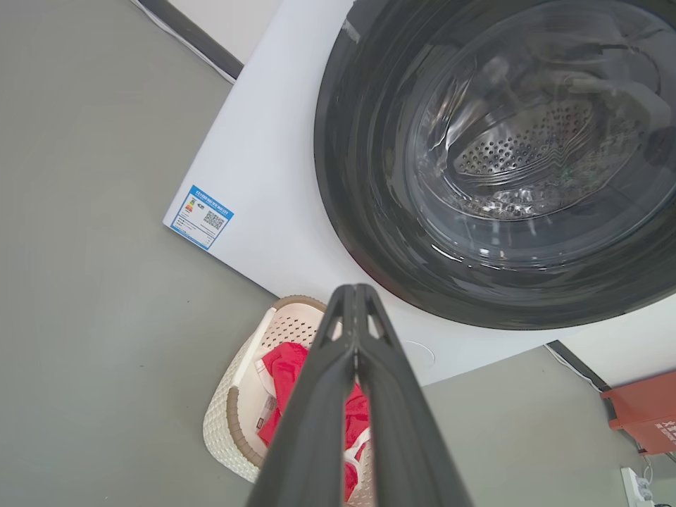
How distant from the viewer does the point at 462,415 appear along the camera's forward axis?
82.5 cm

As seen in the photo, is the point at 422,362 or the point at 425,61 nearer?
the point at 425,61

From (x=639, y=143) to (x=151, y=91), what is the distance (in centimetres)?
89.6

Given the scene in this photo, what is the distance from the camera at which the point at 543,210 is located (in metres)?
0.471

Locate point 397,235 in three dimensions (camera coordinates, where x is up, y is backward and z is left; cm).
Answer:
(2.6, -49.5, -8.5)

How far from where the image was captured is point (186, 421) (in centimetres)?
49.2

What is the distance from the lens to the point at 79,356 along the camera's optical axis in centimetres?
44.8

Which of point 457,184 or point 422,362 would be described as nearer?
point 457,184

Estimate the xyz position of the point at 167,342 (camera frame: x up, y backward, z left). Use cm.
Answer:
(-13.3, -52.7, 25.5)

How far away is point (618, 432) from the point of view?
4.631 feet

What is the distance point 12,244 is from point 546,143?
714 millimetres

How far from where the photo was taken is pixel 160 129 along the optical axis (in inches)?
29.57

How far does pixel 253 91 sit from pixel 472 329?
1.602 feet

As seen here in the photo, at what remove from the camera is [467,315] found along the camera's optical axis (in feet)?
1.733

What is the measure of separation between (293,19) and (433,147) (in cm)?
20.7

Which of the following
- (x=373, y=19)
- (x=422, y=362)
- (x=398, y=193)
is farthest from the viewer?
(x=422, y=362)

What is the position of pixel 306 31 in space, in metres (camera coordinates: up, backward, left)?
(0.225, -0.359, 0.032)

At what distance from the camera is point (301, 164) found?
1.522ft

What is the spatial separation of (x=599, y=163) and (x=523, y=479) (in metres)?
0.848

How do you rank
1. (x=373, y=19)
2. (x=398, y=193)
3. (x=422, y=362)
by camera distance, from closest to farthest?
(x=373, y=19), (x=398, y=193), (x=422, y=362)

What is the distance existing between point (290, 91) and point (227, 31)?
29.91 inches

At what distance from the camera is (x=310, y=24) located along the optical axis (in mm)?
355
